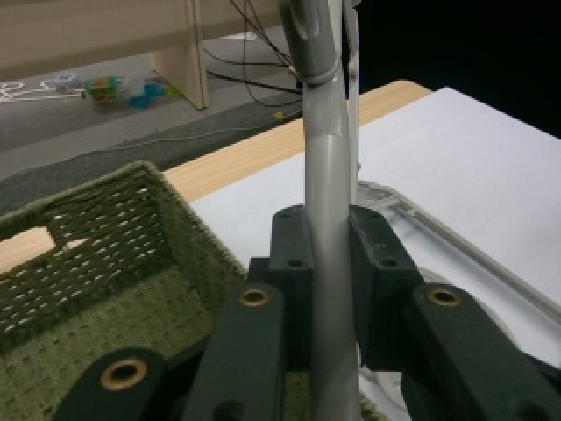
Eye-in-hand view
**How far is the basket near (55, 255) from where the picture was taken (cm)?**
Roughly 32.1 centimetres from the viewpoint.

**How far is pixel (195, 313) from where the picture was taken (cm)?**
Roughly 35.4 centimetres from the viewpoint.

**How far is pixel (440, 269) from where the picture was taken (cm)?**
Roughly 40.9 centimetres from the viewpoint.

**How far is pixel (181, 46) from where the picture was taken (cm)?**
Roughly 175.0 centimetres from the viewpoint.

